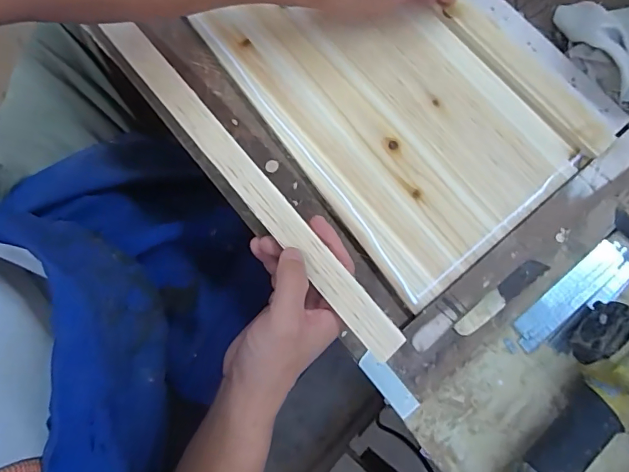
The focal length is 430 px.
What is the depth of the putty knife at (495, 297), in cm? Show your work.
Edges: (457, 334), (540, 262)
Physical size across the line of sight ≈ 10.0 cm
Size in the image = √((540 − 457)² + (334 − 262)²) = 110 px
Distance = focal length × physical size / size in the image = 430 × 10.0 / 110 = 39.1 cm
